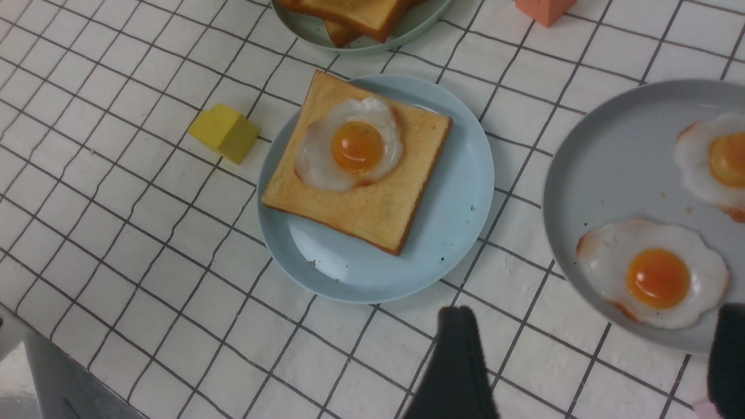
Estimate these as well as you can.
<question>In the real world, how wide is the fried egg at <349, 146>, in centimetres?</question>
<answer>~8.6 cm.</answer>
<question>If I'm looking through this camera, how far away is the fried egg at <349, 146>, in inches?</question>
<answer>~15.9 in.</answer>
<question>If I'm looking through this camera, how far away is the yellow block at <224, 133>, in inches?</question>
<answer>~17.4 in.</answer>
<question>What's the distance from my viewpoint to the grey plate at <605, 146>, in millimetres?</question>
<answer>~386 mm.</answer>
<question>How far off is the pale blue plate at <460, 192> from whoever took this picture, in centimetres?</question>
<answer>~40.6 cm.</answer>
